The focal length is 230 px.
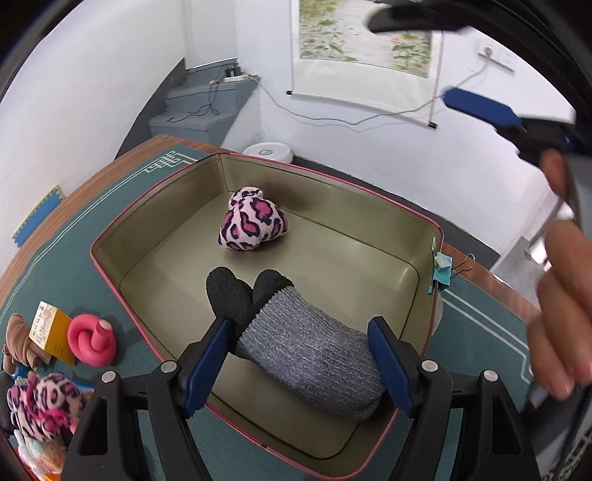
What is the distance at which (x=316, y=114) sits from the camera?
105.1cm

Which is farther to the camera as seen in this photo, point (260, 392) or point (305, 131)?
point (305, 131)

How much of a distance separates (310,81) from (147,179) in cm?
103.9

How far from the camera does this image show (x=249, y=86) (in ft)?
3.44

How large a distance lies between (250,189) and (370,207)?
0.350 ft

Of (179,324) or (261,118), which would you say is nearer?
(179,324)

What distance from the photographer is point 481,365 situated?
0.429 feet

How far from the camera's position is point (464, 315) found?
0.16m

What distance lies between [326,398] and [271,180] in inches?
7.64

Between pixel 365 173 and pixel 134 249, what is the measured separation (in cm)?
120.6

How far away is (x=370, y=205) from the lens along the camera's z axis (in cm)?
18.0

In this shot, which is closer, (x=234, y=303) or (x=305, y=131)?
(x=234, y=303)

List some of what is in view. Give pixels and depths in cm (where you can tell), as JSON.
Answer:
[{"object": "green mat", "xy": [56, 266]}, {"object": "desk", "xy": [148, 146], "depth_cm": 43.5}, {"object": "yellow box", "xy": [50, 335]}, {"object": "pink ring toy", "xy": [93, 340]}, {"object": "tin", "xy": [155, 207], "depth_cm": 18.6}, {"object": "grey sock", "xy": [307, 363], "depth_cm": 9.7}]

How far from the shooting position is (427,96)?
2.165 ft

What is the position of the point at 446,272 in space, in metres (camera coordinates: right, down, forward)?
(0.099, 0.008, 0.130)

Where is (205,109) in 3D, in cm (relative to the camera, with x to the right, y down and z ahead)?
(-62.7, -101.2, 118.3)

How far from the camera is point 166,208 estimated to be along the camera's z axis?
197 millimetres

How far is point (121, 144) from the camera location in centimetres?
124.5
